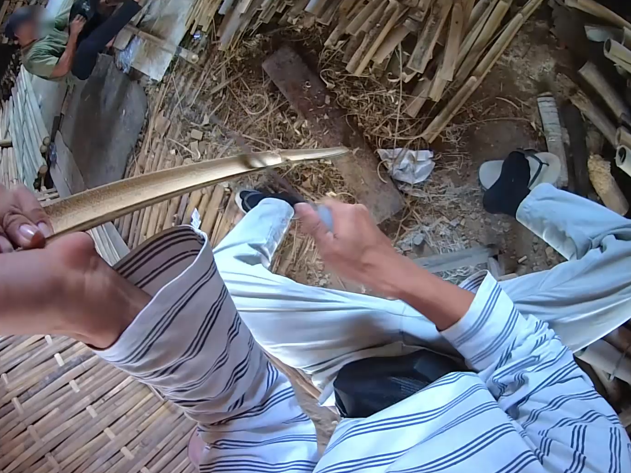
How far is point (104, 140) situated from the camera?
4.101 feet

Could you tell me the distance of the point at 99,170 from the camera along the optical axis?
1.276 metres

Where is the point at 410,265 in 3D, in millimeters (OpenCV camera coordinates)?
(105, 32, 299)

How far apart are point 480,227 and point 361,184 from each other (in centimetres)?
37.1

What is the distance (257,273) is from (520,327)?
450 millimetres

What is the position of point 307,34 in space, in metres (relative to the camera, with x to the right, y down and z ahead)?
(-0.028, -0.680, 0.779)

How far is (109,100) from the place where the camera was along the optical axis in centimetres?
118.9

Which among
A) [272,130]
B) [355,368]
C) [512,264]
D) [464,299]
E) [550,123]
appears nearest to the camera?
[464,299]

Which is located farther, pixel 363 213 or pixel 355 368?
pixel 355 368

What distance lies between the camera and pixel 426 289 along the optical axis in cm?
29.2

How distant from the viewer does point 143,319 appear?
0.142m

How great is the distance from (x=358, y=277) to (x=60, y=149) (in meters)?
2.485

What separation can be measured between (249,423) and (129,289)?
0.637 feet

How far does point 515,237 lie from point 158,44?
168.8 cm

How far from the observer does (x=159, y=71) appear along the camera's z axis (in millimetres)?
1023

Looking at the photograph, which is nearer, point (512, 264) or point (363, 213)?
point (363, 213)

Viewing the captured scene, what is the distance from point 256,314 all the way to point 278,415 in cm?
23.6

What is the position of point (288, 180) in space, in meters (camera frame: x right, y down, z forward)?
(-0.091, -0.187, 0.934)

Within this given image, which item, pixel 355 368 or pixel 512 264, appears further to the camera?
pixel 512 264

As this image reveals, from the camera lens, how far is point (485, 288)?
284 millimetres

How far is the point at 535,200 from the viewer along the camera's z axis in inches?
16.96

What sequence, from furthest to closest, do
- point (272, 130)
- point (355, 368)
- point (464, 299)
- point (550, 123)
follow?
point (272, 130) → point (550, 123) → point (355, 368) → point (464, 299)

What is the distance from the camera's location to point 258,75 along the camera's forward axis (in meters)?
0.903
